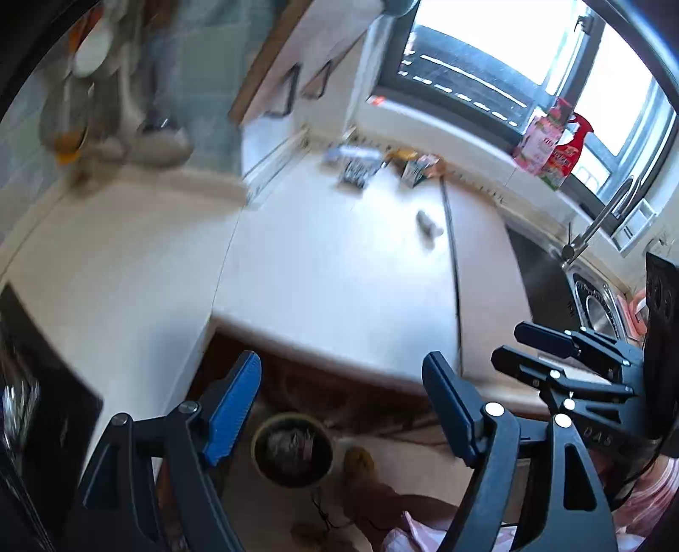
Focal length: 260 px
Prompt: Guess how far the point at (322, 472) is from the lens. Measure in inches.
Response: 24.7in

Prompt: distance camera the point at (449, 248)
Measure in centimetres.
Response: 41.0cm

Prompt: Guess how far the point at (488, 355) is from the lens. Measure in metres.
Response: 0.293m

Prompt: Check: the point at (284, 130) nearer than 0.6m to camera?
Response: Yes

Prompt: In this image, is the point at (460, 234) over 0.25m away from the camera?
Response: Yes

